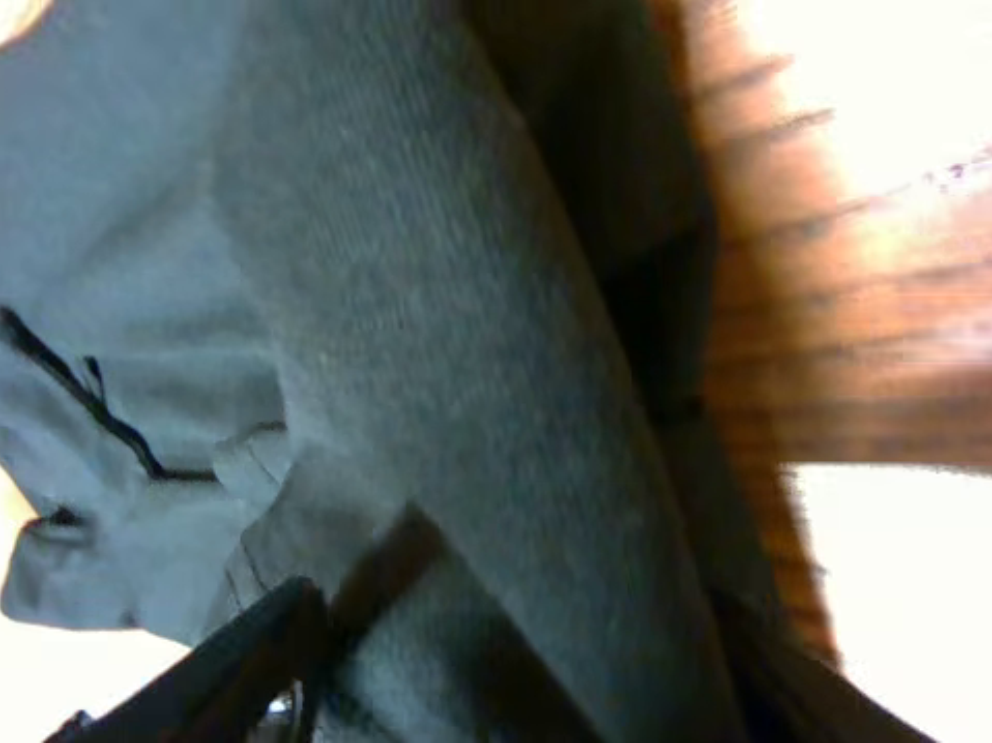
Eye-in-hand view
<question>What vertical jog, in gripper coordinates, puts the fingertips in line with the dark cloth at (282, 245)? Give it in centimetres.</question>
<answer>Up: 4.6 cm</answer>
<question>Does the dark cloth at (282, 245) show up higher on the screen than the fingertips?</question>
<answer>Yes</answer>
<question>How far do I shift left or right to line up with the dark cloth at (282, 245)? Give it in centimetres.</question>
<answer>Left: 3.2 cm</answer>
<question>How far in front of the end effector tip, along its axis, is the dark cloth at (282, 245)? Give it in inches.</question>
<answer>1.0 in</answer>
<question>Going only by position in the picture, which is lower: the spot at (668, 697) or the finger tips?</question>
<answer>The spot at (668, 697)</answer>
